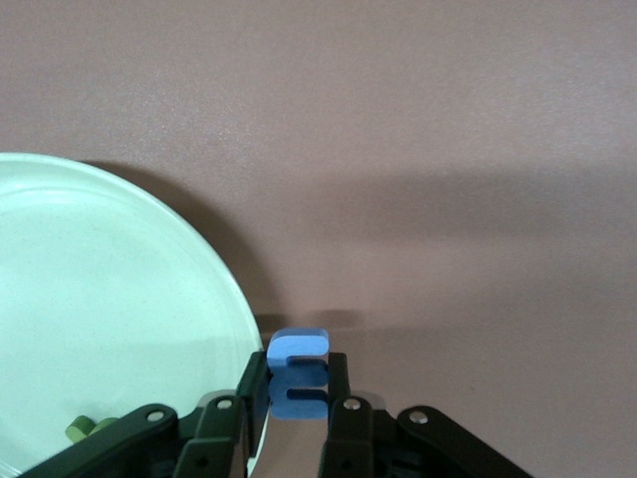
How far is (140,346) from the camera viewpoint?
7.42 inches

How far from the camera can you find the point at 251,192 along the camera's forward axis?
17.7 centimetres

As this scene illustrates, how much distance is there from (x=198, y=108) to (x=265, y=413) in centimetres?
13.2

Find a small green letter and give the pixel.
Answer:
[85,428]

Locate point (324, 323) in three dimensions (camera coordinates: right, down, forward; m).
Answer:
(0.002, 0.039, 0.187)

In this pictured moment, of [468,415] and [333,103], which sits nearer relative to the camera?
[333,103]

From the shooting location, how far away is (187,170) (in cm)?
17.6

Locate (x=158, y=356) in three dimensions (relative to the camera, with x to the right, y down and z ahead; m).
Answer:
(-0.080, 0.055, 0.189)

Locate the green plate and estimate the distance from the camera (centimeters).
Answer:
[120,299], 18.4 centimeters

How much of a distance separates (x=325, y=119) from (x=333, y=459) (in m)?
0.133

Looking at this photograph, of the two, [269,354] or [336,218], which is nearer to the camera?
[269,354]

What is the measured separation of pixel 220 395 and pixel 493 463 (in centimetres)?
7.9

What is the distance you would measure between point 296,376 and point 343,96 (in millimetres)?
119

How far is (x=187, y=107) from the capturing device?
171 millimetres

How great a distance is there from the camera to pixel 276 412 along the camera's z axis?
5.85 inches

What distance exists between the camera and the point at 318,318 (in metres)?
0.186

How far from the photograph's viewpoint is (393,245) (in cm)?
17.9

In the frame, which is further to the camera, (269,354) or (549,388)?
(549,388)

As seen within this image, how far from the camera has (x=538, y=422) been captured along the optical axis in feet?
0.636
